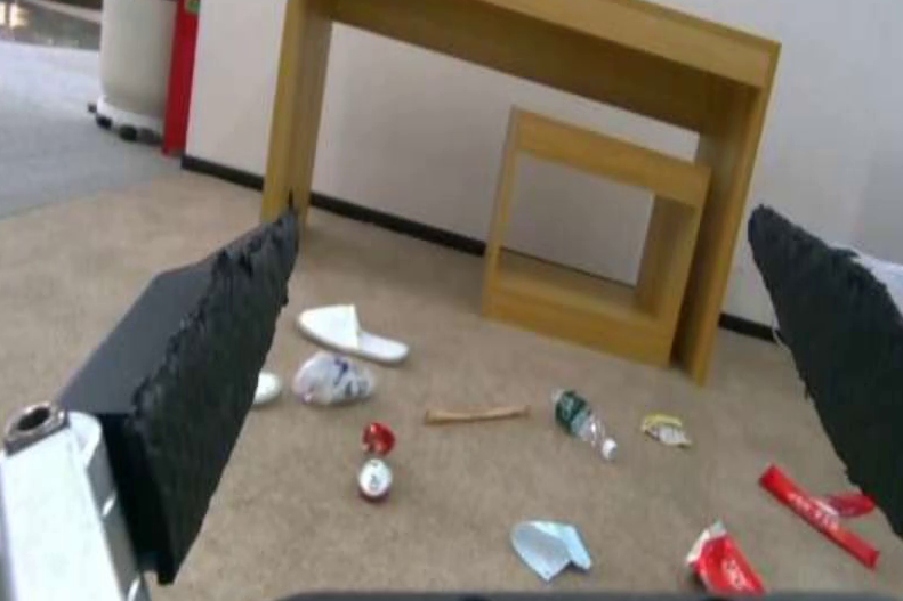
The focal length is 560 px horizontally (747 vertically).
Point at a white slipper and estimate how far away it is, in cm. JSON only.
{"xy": [330, 326], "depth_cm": 119.7}
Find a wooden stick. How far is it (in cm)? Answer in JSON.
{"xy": [436, 417], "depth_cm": 103.7}
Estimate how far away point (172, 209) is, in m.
1.679
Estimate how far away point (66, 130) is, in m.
2.121
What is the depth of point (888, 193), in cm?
210.6
